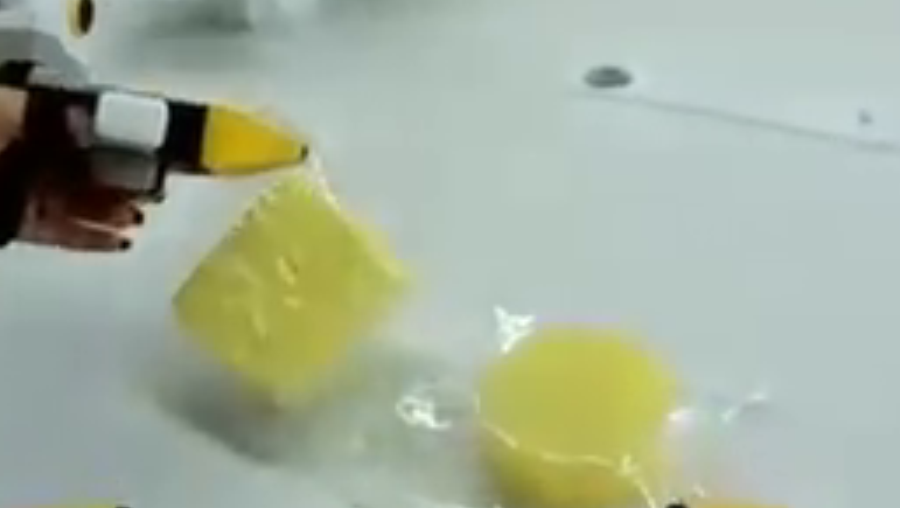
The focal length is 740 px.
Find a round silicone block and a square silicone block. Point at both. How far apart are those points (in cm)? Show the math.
Round silicone block: at (572, 418), depth ≈ 26.8 cm
Square silicone block: at (292, 289), depth ≈ 33.5 cm
Gap across the image ≈ 12.2 cm
Depth gap = 33.5 - 26.8 = 6.7 cm
Total distance = √(gap across the image² + depth gap²) = √(12.2² + 6.7²) = 13.9 cm
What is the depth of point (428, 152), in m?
0.536
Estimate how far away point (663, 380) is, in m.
0.273
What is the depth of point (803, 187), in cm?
41.9
